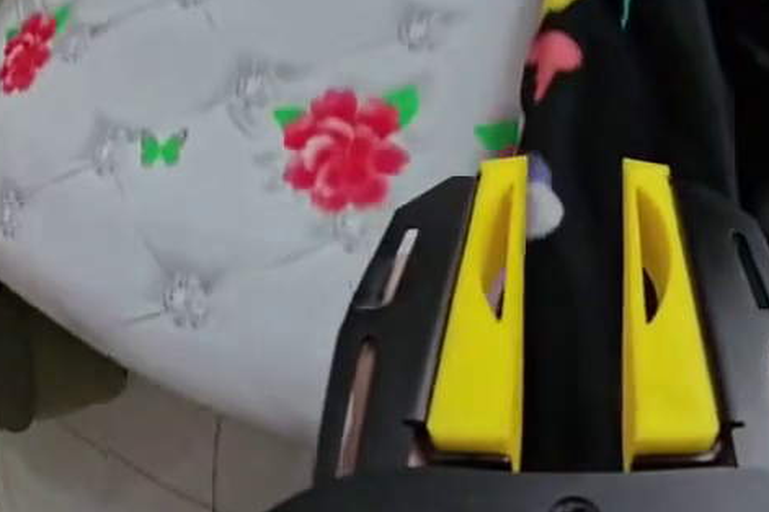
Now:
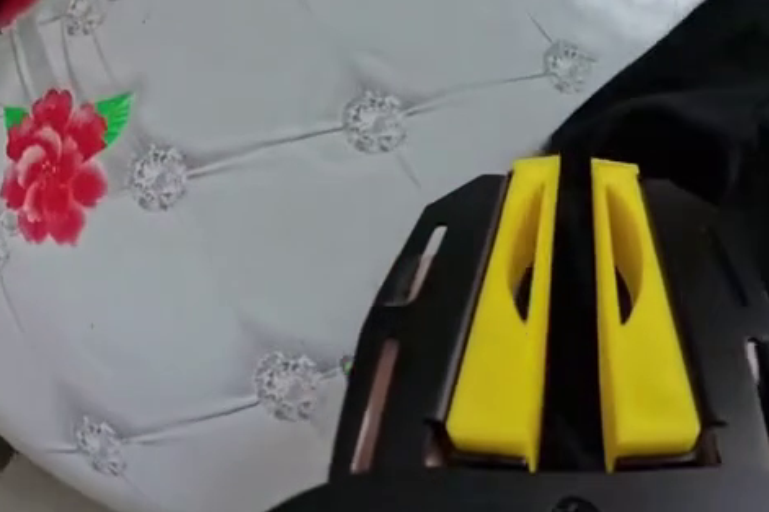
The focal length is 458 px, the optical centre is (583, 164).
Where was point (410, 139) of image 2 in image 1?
out of view
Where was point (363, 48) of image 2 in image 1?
out of view
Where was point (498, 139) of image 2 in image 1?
out of view
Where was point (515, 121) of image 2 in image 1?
out of view
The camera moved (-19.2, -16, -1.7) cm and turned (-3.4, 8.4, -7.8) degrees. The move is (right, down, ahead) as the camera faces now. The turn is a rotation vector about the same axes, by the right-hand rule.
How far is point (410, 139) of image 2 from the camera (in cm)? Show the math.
Same point in image 1: out of view, so can't triangulate
Estimated depth ~ 22.0 cm
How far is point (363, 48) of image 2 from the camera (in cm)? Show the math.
Same point in image 1: out of view, so can't triangulate
Estimated depth ~ 21.7 cm
